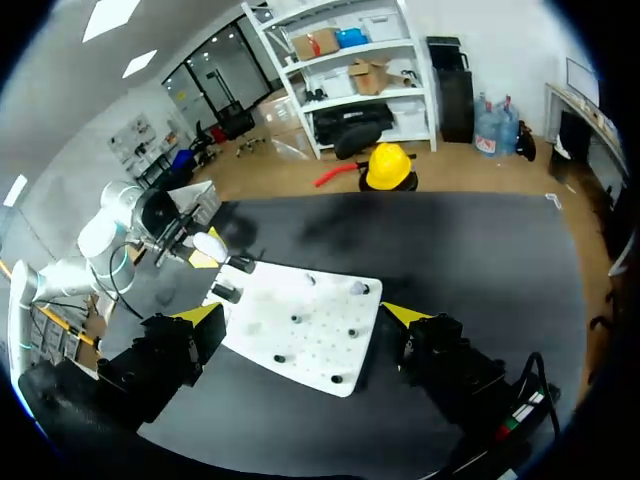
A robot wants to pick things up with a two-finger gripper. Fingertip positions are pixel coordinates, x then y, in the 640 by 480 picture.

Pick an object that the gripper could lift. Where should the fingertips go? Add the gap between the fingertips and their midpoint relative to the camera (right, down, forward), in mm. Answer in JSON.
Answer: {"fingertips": [[224, 307], [233, 285]], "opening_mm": 42, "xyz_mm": [-137, 110, 338]}

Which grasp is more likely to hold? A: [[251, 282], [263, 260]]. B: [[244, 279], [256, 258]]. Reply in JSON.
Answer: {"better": "B", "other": "misses"}

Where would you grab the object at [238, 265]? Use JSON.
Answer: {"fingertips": [[237, 276], [248, 256]]}

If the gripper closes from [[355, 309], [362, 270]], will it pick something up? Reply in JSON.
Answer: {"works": true}

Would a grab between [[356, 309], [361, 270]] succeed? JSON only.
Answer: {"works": true}

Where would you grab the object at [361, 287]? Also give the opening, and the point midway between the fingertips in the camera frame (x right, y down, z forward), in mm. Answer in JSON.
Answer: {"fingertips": [[357, 301], [362, 277]], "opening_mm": 35, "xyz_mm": [69, 74, 268]}

